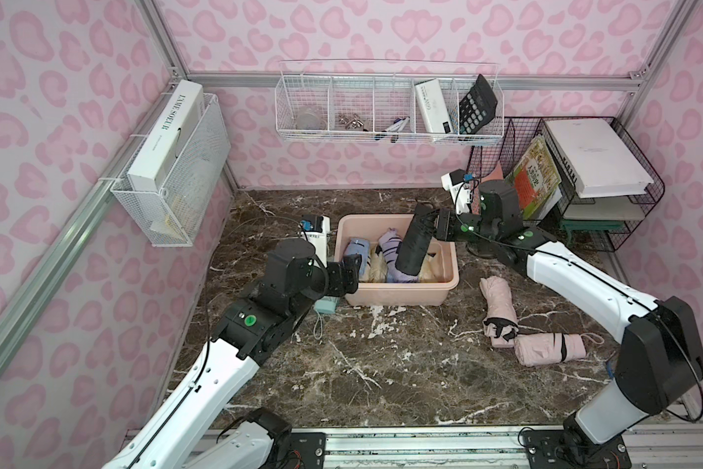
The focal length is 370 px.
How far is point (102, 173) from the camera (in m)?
0.716
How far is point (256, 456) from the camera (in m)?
0.605
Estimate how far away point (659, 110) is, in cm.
95.3
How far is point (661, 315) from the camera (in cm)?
47.8
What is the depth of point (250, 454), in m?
0.590
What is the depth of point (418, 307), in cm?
95.9
